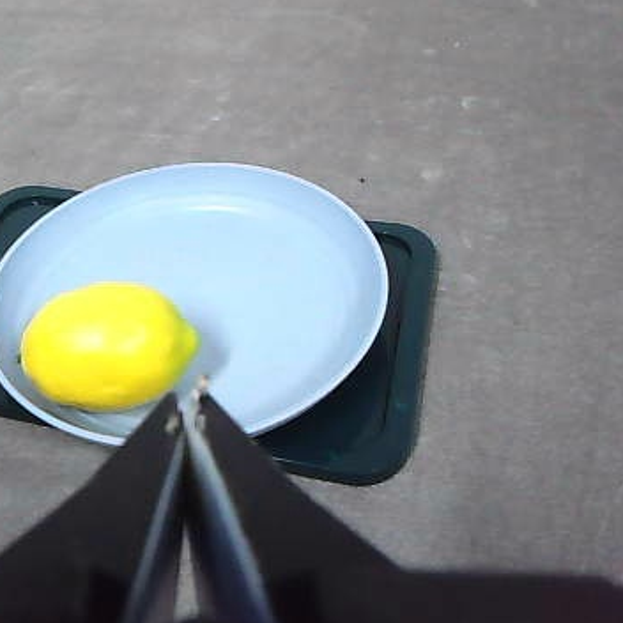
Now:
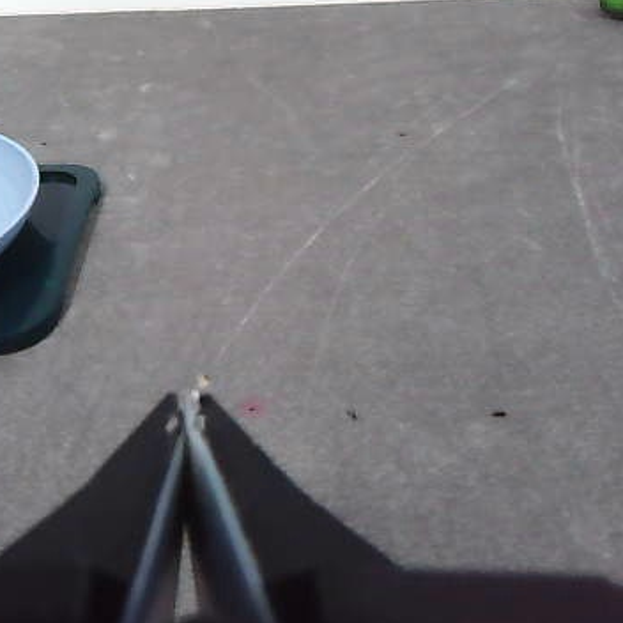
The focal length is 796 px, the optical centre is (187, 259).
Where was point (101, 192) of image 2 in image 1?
[436, 264]
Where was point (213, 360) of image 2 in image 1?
[592, 541]
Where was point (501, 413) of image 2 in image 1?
out of view
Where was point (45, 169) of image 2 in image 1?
[376, 233]
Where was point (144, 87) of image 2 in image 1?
[467, 101]
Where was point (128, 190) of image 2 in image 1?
[465, 263]
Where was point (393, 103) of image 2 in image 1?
out of view
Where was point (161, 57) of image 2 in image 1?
[482, 54]
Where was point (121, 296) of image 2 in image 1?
[474, 424]
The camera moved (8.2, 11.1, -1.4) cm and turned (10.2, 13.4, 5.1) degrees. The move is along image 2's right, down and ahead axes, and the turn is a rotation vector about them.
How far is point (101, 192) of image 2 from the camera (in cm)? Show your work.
In image 1: (436, 264)
Lens distortion: small
With the camera's turn undone = (436, 264) rotated by (-10.2, -13.4, -5.1) degrees = (250, 391)
Disparity in y = 391 − 192 = 199 px
Pixels from centre = 391 − 259 = 132 px
Depth = (focal length × move down − pixels from centre × move ahead) / disparity = (796 × 11.1 − 132 × (-1.4)) / 199 = (8835.6 − (-184.8)) / 199 = 9020.4 / 199 = 45.3 cm
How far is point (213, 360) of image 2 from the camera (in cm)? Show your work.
In image 1: (592, 541)
Lens distortion: small
With the camera's turn undone = (592, 541) rotated by (-10.2, -13.4, -5.1) degrees = (428, 648)
Disparity in y = 648 − 360 = 288 px
Pixels from centre = 648 − 259 = 389 px
Depth = (focal length × move down − pixels from centre × move ahead) / disparity = (796 × 11.1 − 389 × (-1.4)) / 288 = (8835.6 − (-544.6)) / 288 = 9380.2 / 288 = 32.6 cm
